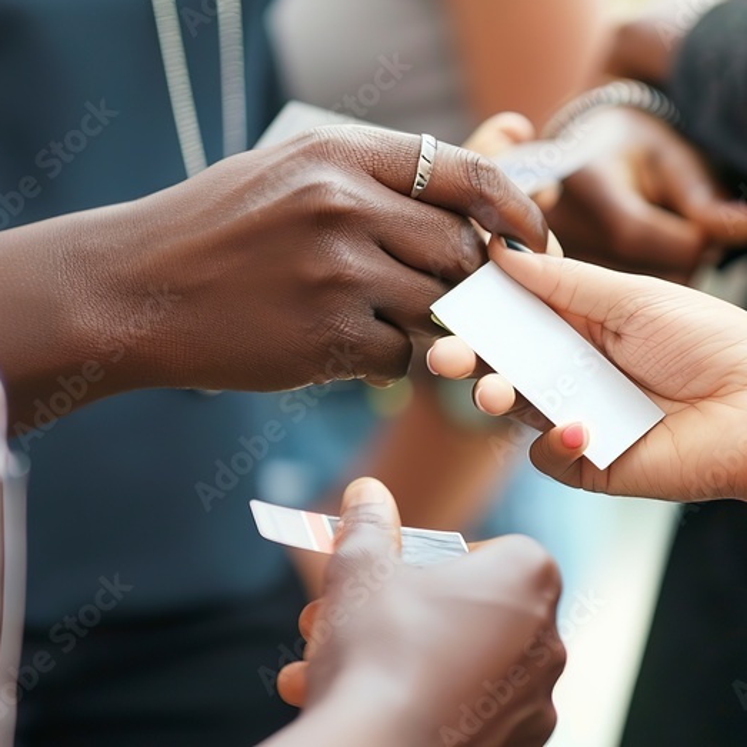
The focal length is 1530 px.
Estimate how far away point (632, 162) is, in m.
0.625
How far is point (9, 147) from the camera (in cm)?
50.2
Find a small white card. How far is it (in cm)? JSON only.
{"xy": [547, 360], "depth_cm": 48.8}
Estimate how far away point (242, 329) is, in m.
0.450
